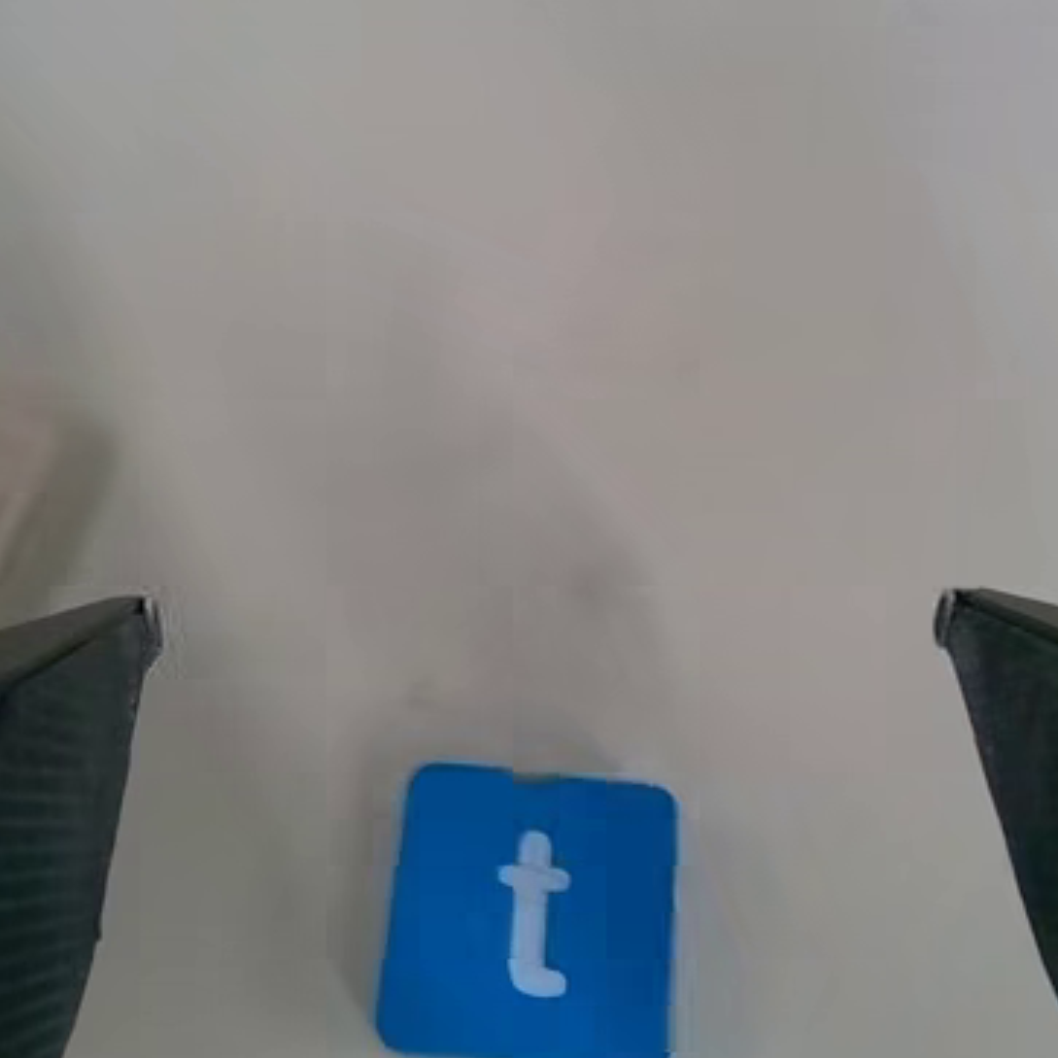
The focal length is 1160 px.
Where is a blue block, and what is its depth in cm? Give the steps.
Pixel: (529, 954)
Endpoints: (395, 903), (670, 935)
Size in the image = sqrt((670 - 395)^2 + (935 - 903)^2) = 277 px
Actual size ≈ 3.1 cm
Depth = focal length * actual size / size in the image = 1160 * 3.1 / 277 = 13.0 cm
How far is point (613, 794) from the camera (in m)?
0.14
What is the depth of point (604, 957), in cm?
12.7
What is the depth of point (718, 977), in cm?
13.2
